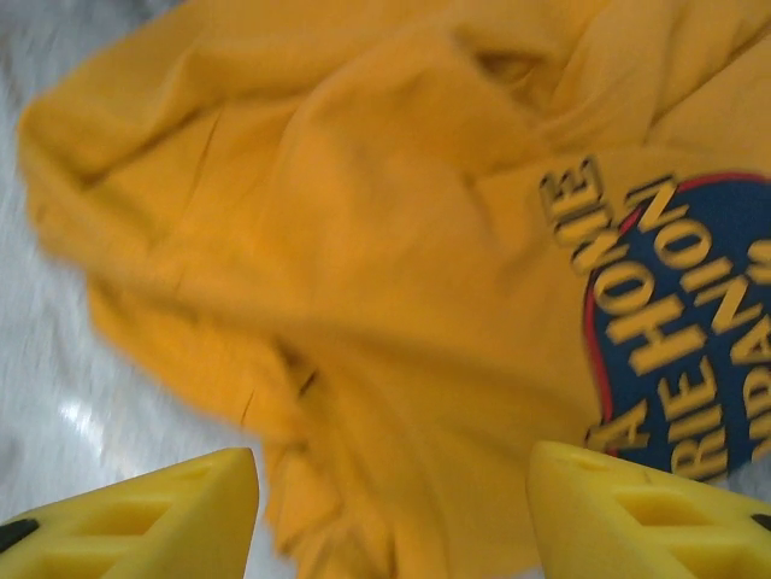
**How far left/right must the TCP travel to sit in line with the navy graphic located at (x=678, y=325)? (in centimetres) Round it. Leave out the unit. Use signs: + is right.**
11

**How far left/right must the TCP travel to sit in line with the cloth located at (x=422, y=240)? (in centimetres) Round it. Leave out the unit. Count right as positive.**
1

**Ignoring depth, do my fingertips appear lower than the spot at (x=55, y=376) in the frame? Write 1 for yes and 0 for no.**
1

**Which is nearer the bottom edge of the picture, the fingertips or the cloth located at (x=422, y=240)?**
the fingertips

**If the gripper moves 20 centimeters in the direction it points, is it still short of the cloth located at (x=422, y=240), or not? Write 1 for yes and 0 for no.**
0

